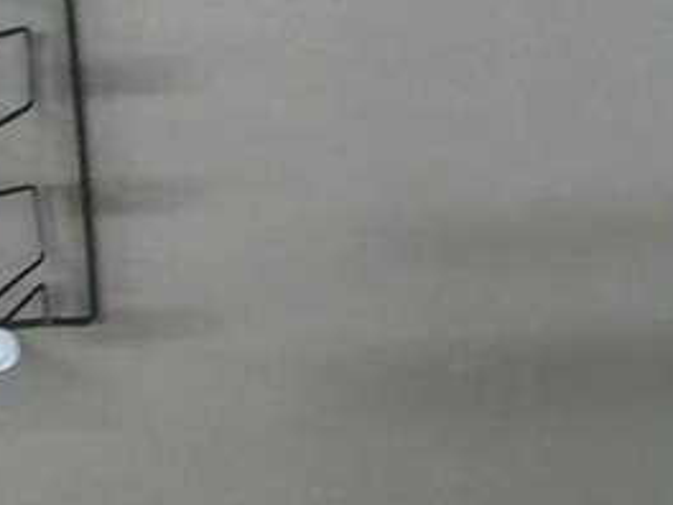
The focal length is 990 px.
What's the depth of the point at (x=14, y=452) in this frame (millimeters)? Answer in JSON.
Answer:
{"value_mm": 607}
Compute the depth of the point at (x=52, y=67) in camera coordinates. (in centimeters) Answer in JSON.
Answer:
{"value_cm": 54.4}
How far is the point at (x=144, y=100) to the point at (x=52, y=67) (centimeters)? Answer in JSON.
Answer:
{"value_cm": 5.3}
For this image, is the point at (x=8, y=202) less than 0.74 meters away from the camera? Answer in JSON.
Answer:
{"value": true}
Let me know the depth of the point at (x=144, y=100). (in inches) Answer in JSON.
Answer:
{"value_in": 21.6}
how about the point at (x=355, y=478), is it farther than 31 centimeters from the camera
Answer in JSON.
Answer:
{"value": true}
